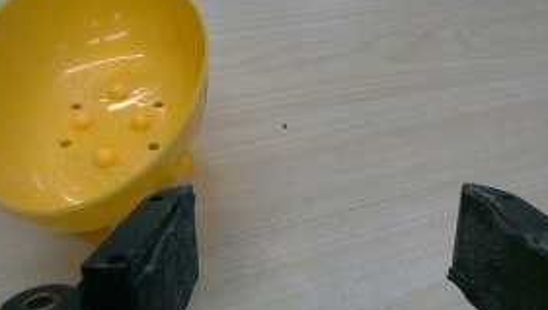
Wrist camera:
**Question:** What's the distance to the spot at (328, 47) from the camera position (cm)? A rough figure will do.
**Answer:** 26 centimetres

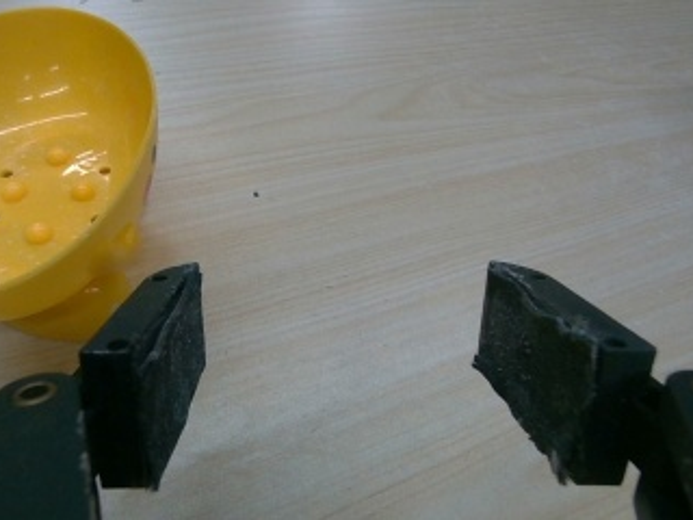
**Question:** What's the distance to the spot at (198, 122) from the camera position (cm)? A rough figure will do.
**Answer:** 22 centimetres

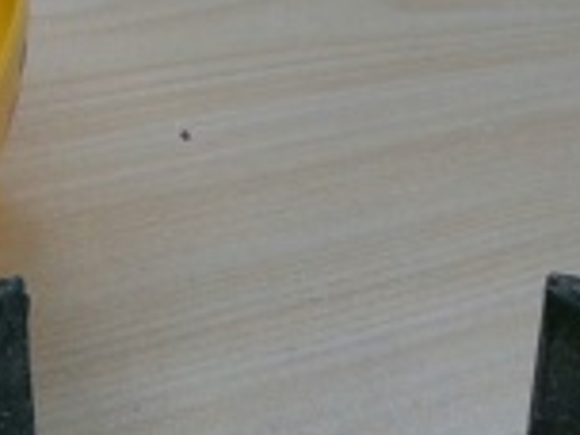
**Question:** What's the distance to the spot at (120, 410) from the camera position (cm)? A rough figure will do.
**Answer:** 15 centimetres

